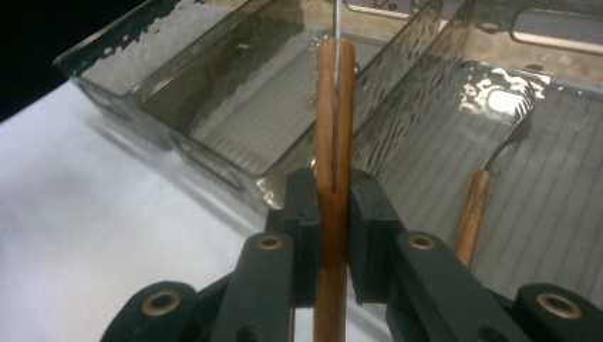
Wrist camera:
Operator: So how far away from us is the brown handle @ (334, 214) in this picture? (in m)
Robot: The depth is 0.089 meters.
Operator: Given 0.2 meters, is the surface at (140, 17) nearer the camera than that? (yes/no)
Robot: No.
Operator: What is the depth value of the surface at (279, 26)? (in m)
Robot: Around 0.351 meters.
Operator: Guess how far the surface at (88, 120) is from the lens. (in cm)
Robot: It's roughly 39.4 centimeters from the lens.
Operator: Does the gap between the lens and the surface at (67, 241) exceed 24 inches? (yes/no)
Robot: No.
